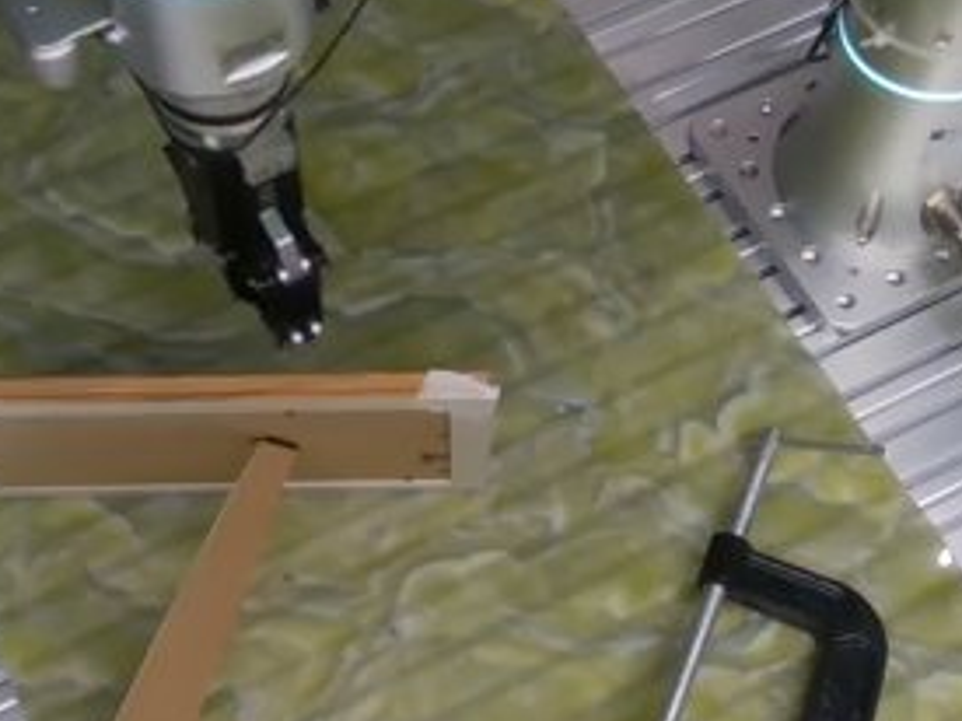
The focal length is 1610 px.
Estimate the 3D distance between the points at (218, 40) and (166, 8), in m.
0.03
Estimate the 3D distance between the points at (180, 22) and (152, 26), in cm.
1.3
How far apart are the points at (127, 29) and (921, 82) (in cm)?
56.9
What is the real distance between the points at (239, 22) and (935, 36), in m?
0.52
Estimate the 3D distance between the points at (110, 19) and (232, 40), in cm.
5.7
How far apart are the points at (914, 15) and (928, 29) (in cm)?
1.3
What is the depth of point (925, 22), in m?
1.03
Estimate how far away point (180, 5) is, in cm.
69.2
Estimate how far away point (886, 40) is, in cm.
105.7
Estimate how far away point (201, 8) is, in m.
0.69
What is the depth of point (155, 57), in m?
0.72
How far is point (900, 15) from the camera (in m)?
1.03
